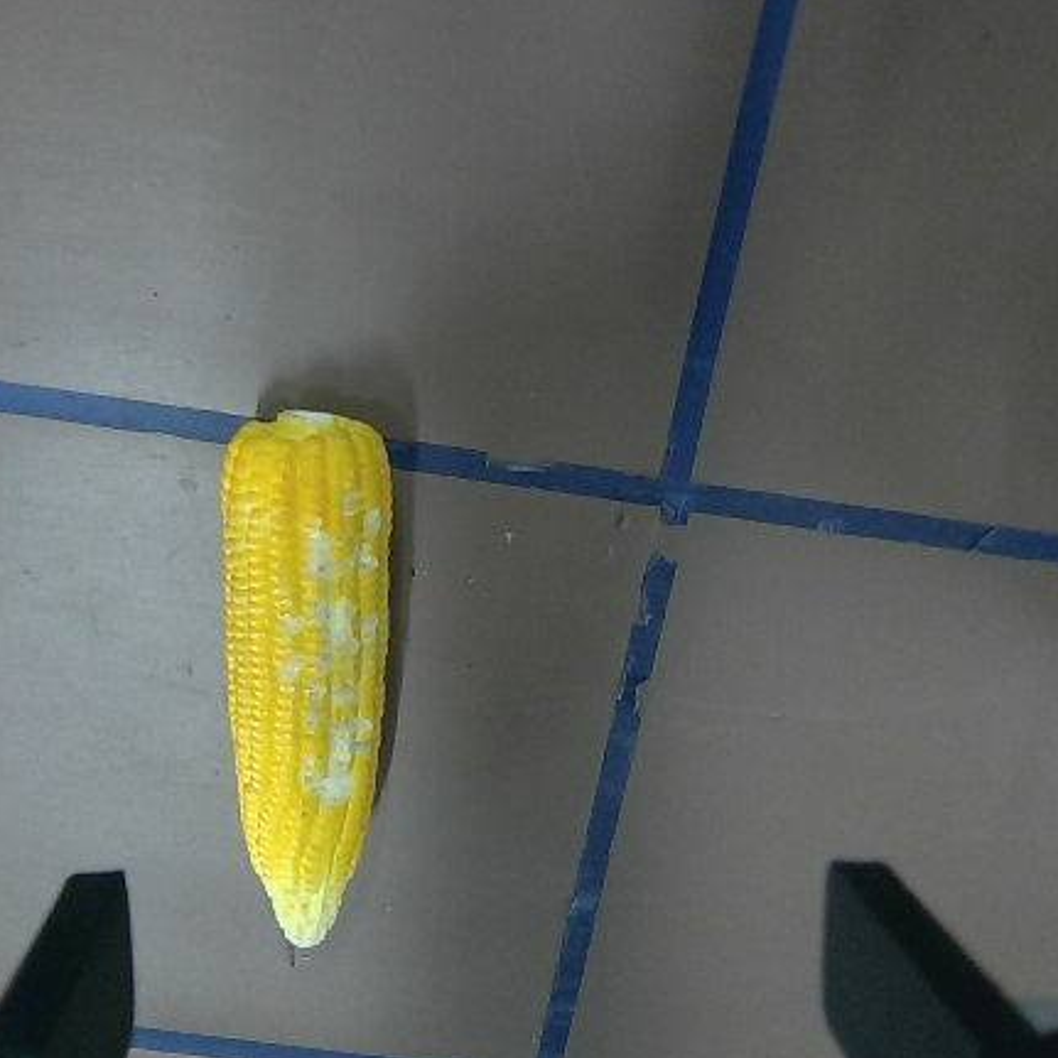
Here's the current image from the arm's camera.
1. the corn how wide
around 46 millimeters
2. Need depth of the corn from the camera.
around 321 millimeters
